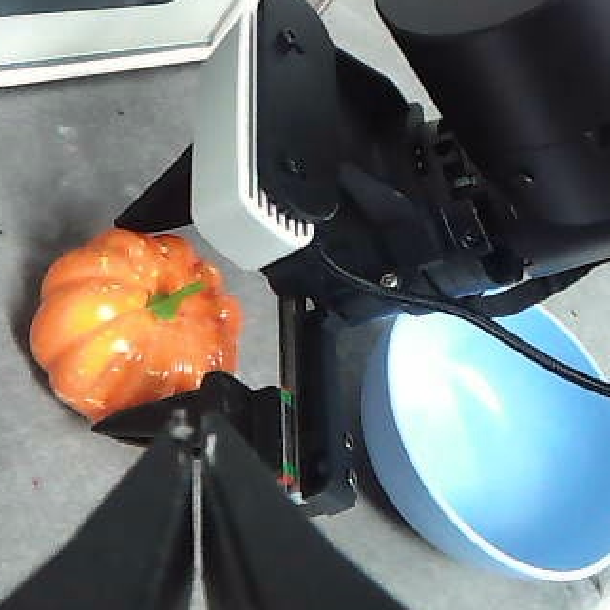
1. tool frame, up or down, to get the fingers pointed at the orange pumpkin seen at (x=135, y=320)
down
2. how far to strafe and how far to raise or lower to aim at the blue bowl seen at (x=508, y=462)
15.0cm right, 18.2cm down
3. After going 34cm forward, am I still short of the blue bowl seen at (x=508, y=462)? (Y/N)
N
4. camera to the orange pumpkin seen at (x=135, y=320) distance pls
32.7cm
